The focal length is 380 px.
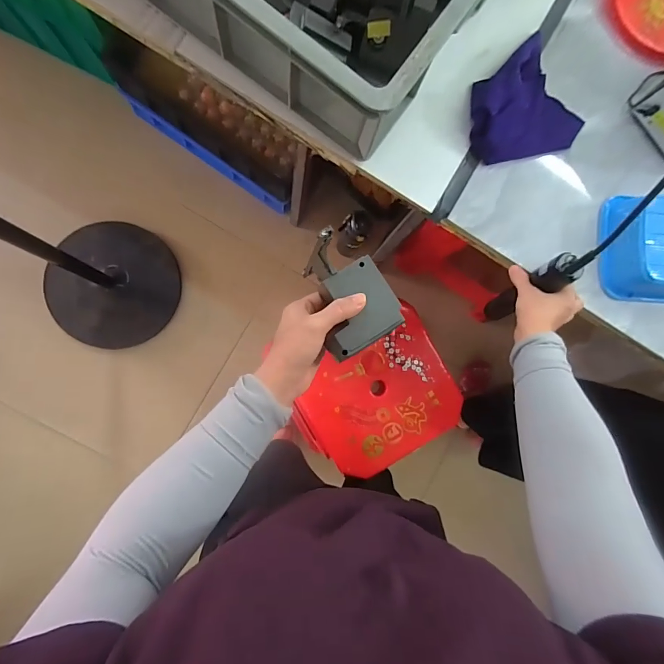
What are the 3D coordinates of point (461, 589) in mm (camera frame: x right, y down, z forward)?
(81, 161, 239)

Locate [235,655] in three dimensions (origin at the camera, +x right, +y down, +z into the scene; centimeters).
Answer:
(-4.4, 14.7, 17.5)

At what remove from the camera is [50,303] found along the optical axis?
1116mm

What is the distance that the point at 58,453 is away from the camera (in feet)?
5.21

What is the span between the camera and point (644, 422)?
2.050 ft

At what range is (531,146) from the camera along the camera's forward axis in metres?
0.53

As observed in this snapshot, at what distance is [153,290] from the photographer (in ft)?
3.83

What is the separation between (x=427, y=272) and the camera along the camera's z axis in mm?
1210

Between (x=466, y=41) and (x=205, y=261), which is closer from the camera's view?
(x=466, y=41)

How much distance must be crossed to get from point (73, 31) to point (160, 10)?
0.79 m

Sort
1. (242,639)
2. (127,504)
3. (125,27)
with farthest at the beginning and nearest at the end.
(125,27) > (127,504) > (242,639)

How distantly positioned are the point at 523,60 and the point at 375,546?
0.60 metres

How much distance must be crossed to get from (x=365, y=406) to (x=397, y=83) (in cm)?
54.6

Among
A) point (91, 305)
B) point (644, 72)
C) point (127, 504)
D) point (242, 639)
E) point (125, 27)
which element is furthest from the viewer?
point (91, 305)

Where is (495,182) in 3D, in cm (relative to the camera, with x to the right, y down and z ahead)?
(22.8, -20.9, 53.4)

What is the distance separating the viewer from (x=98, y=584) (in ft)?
0.85

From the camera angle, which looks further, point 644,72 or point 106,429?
point 106,429

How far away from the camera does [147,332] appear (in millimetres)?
1182

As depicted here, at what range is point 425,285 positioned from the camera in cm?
124.3

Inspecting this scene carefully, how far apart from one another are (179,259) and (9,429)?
3.352 ft

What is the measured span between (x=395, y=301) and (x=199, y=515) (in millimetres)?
247

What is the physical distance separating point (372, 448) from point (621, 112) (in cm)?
67.4

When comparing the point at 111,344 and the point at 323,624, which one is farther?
the point at 111,344
